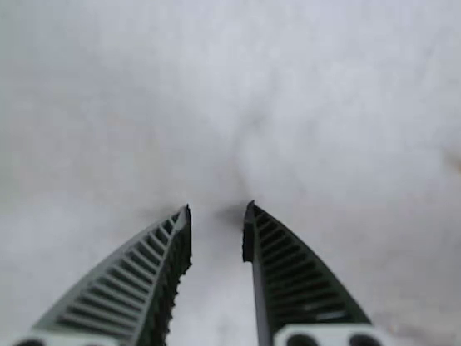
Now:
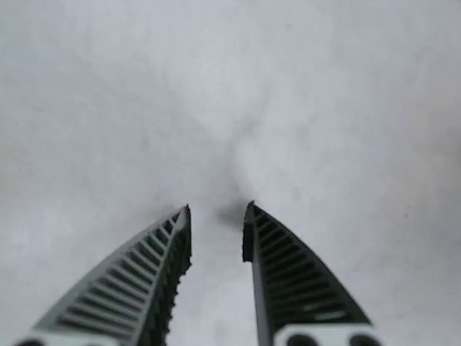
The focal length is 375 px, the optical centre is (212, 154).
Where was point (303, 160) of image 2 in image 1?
[307, 157]
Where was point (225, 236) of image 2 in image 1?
[227, 235]
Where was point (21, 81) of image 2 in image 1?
[22, 76]
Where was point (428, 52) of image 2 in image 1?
[436, 49]
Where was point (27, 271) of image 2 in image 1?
[28, 268]
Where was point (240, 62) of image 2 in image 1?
[244, 58]
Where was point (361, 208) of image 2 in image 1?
[365, 205]
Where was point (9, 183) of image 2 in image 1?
[10, 179]
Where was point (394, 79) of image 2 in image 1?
[401, 76]
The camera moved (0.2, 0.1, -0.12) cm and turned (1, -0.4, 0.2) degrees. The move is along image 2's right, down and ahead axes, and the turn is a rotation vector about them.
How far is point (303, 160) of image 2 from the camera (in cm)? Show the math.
Same point in image 1: (307, 157)
Lens distortion: small
Corrected for the turn = (307, 157) rotated by (-1, 0.4, -0.2) degrees = (310, 163)
Parallax in x = 310 - 303 = 7 px, too small to triangulate
Depth ≈ 12.4 cm
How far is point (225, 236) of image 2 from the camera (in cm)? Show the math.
Same point in image 1: (227, 235)
Lens distortion: small
Corrected for the turn = (227, 235) rotated by (-1, 0.4, -0.2) degrees = (230, 242)
Parallax in y = 242 - 236 = 6 px, too small to triangulate
Depth ≈ 13.1 cm
